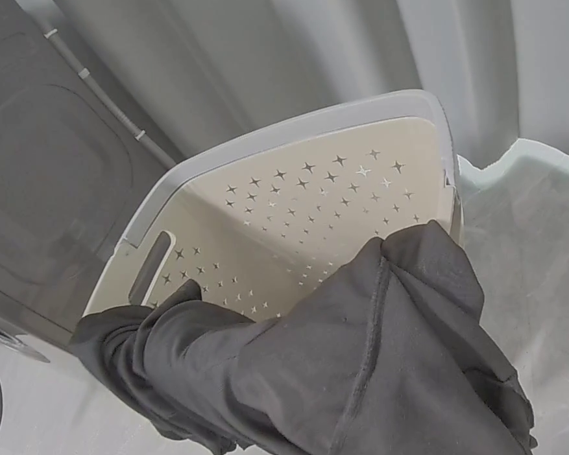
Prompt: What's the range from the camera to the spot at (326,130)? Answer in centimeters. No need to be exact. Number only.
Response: 37

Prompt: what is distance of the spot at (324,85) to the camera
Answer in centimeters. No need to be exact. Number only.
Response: 69

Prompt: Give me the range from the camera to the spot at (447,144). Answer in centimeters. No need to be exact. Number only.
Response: 22

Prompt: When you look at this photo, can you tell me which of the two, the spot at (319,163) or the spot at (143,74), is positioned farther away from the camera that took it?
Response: spot at (143,74)

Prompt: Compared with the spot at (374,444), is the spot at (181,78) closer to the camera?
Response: no

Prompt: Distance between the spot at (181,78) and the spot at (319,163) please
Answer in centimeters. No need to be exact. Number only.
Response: 50

